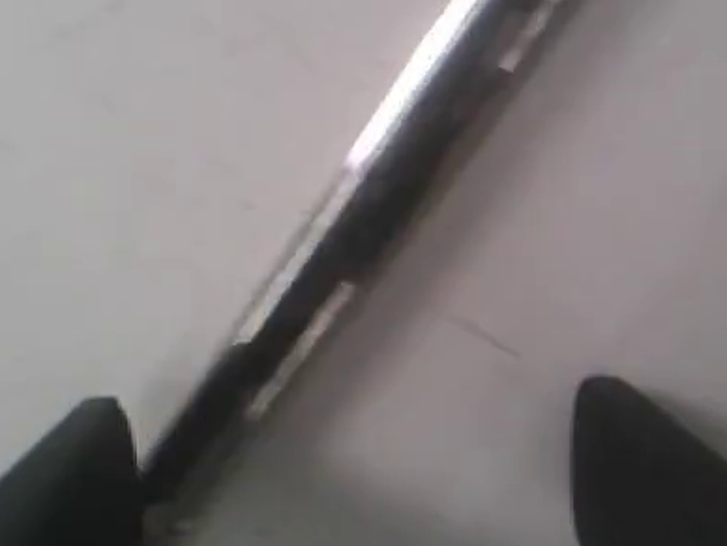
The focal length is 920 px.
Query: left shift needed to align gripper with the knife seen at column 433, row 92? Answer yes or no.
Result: No.
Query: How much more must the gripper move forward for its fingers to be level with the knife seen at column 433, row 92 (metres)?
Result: About 0.012 metres, forward only.
